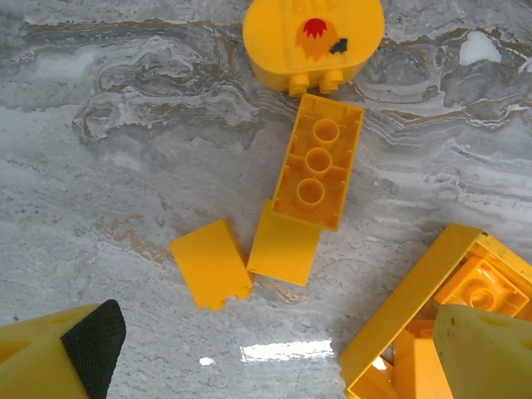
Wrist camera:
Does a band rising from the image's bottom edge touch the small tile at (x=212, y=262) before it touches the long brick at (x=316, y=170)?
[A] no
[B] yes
[B]
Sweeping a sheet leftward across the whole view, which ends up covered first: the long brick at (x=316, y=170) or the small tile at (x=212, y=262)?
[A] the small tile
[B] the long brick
[B]
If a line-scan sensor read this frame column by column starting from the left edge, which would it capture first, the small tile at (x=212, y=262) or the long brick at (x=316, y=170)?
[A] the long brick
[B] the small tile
[B]
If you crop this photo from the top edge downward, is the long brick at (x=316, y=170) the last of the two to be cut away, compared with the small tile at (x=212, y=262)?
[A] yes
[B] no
[B]
